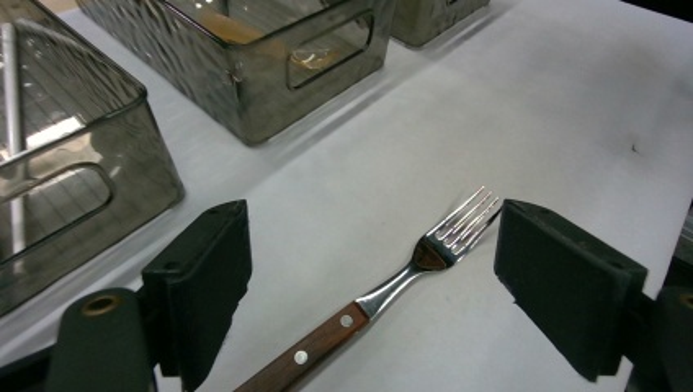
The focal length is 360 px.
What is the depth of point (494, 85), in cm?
30.9
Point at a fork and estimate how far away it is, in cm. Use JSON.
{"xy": [448, 240], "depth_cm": 21.2}
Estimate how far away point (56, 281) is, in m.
0.179
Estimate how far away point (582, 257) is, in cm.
7.0
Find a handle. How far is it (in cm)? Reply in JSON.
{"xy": [291, 365], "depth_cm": 16.0}
